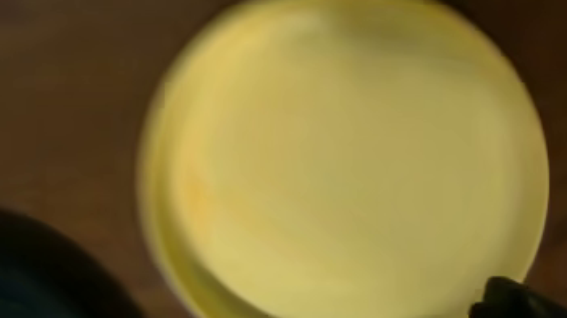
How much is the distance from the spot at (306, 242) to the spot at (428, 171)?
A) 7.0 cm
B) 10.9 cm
A) 7.0 cm
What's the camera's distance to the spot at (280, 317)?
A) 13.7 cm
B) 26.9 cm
B) 26.9 cm
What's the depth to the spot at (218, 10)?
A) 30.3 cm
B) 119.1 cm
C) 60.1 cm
A) 30.3 cm
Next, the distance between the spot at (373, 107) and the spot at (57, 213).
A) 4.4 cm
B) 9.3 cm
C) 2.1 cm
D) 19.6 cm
D) 19.6 cm
